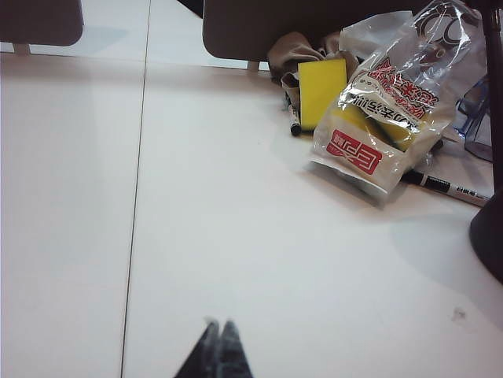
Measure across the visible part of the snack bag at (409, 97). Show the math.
True span ≈ 13.0 cm
Edge pixels: (363, 63), (447, 125)
Span in pixels = √((447 − 363)² + (125 − 63)²) = 104 px
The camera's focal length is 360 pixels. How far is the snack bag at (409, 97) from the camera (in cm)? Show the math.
Depth = focal length × true span ÷ span in pixels = 360 × 13.0 ÷ 104 = 45.0 cm
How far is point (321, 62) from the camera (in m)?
0.532
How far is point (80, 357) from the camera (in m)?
0.237
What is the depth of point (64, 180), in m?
0.373
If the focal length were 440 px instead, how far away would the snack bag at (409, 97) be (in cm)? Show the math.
Depth = focal length × true span ÷ span in pixels = 440 × 13.0 ÷ 104 = 55.0 cm
